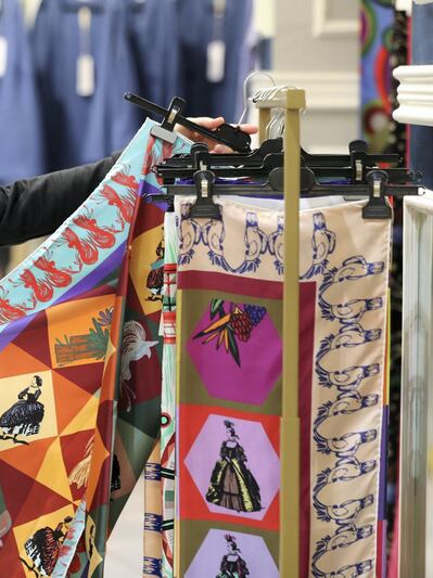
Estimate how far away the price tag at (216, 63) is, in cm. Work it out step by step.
Edge pixels: (216, 39), (215, 82)
Actual size ≈ 10.8 cm
Apparent size = sqrt((216 - 215)^2 + (82 - 39)^2) = 43 px
Focal length ≈ 1940 px
Distance = focal length * actual size / apparent size = 1940 * 10.8 / 43 = 487.3 cm
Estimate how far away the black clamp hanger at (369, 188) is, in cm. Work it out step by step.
Edge pixels: (154, 194), (418, 193)
Actual size ≈ 36.6 cm
Apparent size = sqrt((418 - 154)^2 + (194 - 193)^2) = 264 px
Distance = focal length * actual size / apparent size = 1940 * 36.6 / 264 = 269.0 cm
